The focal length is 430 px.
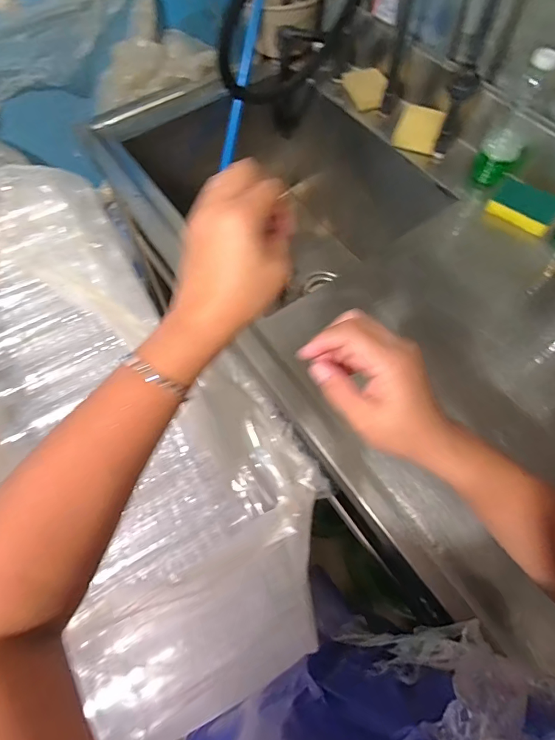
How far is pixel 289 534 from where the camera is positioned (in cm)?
37.4

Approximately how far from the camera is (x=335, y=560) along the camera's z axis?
1248 millimetres

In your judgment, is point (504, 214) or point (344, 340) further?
point (504, 214)

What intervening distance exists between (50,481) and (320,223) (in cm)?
114.1

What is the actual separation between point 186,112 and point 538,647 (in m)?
1.037

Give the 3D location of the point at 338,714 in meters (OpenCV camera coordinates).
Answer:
(0.037, 0.212, 0.277)

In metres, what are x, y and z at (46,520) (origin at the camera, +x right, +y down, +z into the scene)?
(-0.125, 0.082, 0.237)

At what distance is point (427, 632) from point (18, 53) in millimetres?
1196

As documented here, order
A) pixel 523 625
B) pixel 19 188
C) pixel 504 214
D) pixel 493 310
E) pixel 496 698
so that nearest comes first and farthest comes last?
pixel 496 698 → pixel 523 625 → pixel 19 188 → pixel 493 310 → pixel 504 214

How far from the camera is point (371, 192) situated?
36.75 inches

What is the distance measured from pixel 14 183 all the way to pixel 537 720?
74.4cm

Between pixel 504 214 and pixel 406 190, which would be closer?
pixel 504 214

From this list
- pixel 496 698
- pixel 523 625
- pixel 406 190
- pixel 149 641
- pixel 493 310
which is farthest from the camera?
pixel 406 190

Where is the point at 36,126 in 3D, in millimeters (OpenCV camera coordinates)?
(-563, -570, 981)

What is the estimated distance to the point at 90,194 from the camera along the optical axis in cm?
56.3

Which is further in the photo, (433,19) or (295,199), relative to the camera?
(295,199)

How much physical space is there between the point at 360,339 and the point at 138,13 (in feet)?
3.386

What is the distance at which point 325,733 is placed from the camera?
0.862 ft

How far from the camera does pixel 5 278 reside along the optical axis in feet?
1.638

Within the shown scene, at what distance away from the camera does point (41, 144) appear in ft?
3.312

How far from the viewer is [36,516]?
0.238 metres

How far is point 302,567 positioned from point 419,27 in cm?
98.3

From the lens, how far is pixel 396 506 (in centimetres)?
54.6
